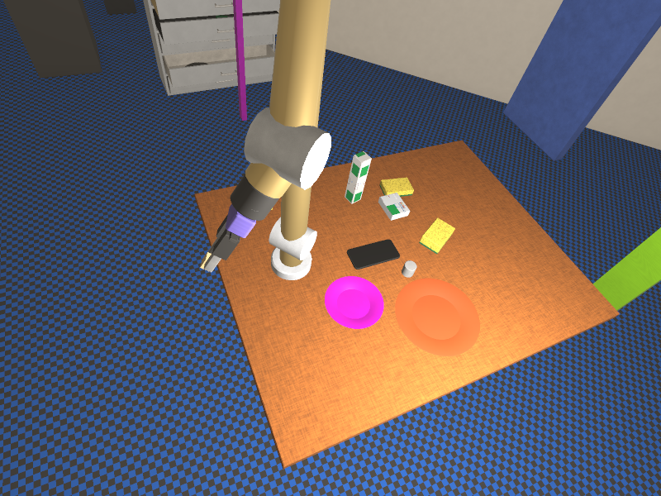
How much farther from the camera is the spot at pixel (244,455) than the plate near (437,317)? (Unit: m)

0.40 m

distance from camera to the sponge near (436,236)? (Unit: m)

1.28 m

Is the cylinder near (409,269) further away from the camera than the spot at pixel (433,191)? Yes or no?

No

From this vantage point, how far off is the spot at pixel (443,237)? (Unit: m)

1.28 m

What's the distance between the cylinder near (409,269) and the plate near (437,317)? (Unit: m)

0.16 m

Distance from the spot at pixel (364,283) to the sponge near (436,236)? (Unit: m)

0.30 m

